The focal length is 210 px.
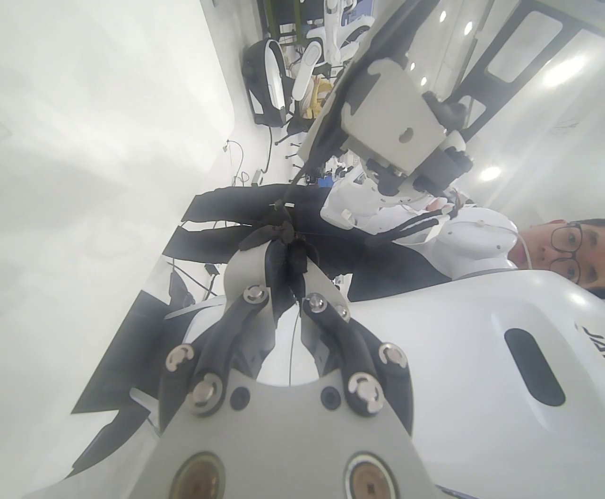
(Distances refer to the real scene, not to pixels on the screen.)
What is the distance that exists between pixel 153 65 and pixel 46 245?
0.298 m

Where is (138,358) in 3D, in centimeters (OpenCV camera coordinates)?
(-42.4, 30.8, 58.7)

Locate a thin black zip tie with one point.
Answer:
[292, 350]

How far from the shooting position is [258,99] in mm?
2192

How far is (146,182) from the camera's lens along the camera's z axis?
314 millimetres

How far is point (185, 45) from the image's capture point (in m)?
0.383

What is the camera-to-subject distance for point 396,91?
62 mm

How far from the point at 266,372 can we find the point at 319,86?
128.48 inches

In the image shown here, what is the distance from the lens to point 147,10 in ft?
0.999

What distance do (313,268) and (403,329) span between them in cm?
24.8

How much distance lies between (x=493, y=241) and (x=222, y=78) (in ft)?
2.177

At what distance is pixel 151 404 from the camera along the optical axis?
17.14 inches

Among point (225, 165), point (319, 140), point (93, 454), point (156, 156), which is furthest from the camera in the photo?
point (225, 165)

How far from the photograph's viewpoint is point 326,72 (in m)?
2.127

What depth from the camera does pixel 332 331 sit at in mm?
78

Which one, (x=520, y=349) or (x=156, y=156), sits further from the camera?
(x=156, y=156)

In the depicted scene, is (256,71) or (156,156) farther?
(256,71)

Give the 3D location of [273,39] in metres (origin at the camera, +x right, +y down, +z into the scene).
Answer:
(-0.169, -1.996, 2.022)
